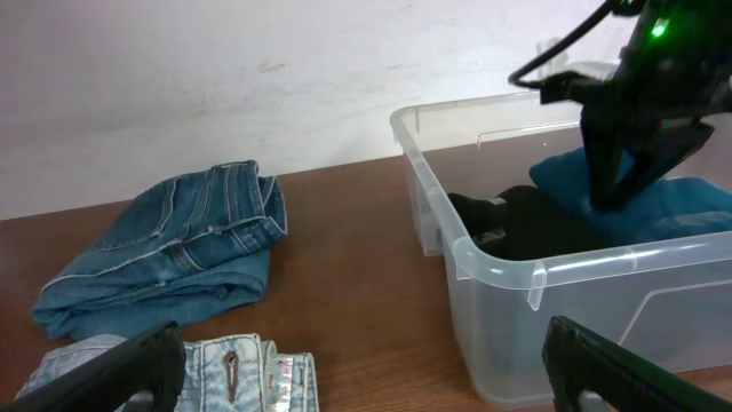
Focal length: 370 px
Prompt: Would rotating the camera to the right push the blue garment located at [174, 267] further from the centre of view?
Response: Yes

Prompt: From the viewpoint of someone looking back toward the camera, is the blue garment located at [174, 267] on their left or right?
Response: Right

